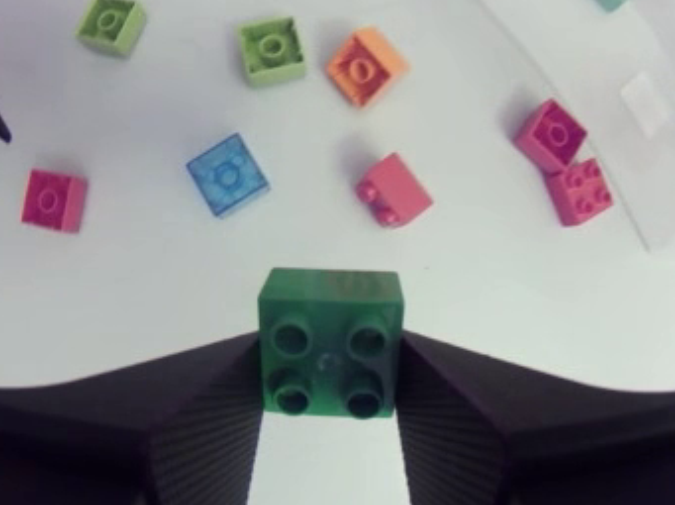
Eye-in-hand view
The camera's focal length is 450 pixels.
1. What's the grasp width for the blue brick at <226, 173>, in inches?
Probably around 1.2 inches.
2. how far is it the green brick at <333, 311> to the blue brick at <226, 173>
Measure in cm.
Looks like 14.8 centimetres.
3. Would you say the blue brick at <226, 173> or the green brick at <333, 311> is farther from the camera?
The blue brick is further.
